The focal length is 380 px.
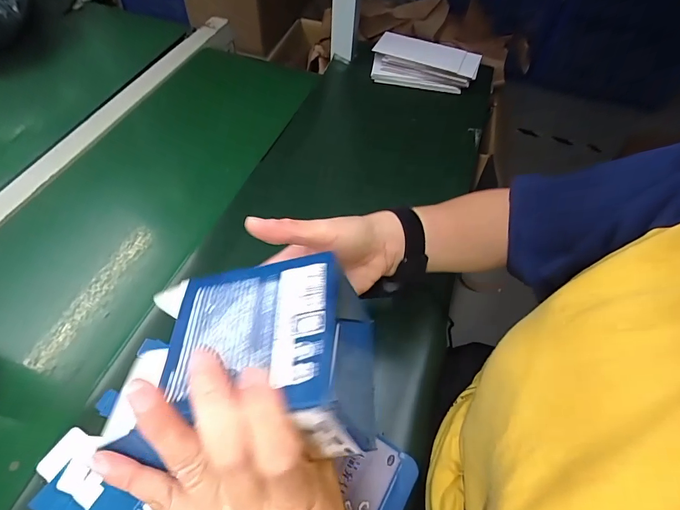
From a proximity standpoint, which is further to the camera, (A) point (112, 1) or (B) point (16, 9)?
(A) point (112, 1)

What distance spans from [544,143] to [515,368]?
162.2cm

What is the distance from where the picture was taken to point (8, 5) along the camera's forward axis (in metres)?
0.600

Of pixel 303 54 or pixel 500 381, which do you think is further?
pixel 303 54

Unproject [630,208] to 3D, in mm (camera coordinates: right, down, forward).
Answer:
(186, -30, 246)

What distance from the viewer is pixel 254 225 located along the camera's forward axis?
0.817 ft

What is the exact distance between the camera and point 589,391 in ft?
0.715

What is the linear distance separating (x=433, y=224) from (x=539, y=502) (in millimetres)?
220

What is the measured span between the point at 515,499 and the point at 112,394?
0.350 m

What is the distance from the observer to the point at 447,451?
0.406m

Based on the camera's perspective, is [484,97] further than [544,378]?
Yes

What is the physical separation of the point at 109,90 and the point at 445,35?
1029mm

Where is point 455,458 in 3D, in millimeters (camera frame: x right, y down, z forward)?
(119, 209, 396)

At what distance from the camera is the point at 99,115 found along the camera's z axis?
596mm

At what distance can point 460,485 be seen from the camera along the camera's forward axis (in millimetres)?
377

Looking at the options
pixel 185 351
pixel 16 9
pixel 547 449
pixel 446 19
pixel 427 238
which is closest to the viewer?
pixel 185 351

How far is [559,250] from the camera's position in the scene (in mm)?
311

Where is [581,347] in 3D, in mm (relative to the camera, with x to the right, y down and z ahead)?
(144, 55, 230)

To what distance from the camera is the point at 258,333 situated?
19.0 centimetres

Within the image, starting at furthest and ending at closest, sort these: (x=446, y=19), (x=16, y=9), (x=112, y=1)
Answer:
(x=446, y=19), (x=112, y=1), (x=16, y=9)

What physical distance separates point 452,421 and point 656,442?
0.859 ft

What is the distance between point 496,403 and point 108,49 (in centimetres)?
100.8

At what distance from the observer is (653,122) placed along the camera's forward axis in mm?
1637
